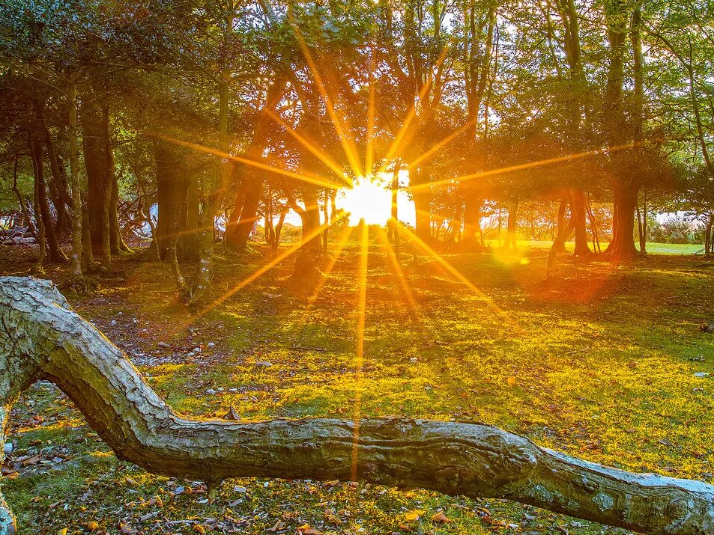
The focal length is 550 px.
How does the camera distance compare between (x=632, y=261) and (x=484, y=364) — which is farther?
(x=632, y=261)

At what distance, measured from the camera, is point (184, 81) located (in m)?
15.4

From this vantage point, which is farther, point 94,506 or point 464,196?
point 464,196

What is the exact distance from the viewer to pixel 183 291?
45.6ft

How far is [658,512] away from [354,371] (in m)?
6.21

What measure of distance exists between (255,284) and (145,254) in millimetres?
9759

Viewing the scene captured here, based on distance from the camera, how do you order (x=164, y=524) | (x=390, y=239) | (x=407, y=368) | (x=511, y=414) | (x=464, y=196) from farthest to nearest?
(x=464, y=196) → (x=390, y=239) → (x=407, y=368) → (x=511, y=414) → (x=164, y=524)

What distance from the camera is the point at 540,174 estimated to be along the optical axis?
76.1 ft

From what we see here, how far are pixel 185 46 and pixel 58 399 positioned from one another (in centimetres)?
873

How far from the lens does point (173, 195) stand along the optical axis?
21.8 metres

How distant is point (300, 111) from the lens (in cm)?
1672

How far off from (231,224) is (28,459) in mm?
21284

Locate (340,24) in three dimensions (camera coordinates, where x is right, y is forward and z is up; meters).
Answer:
(-0.30, 15.07, 6.80)

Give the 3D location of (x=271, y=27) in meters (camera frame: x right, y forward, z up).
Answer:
(-2.06, 14.41, 6.31)

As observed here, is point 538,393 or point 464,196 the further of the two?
point 464,196

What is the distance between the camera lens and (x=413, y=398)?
23.8 feet

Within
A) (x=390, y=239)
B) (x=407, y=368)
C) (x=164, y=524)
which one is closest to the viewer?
(x=164, y=524)

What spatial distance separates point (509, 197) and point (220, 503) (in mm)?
27856

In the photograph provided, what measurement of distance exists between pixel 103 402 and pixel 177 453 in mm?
519

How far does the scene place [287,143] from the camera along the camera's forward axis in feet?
58.1

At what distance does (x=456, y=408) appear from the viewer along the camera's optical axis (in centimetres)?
685

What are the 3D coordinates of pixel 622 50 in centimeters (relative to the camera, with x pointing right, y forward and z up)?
(1233, 2316, 1000)

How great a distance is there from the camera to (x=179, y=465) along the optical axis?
10.7 ft
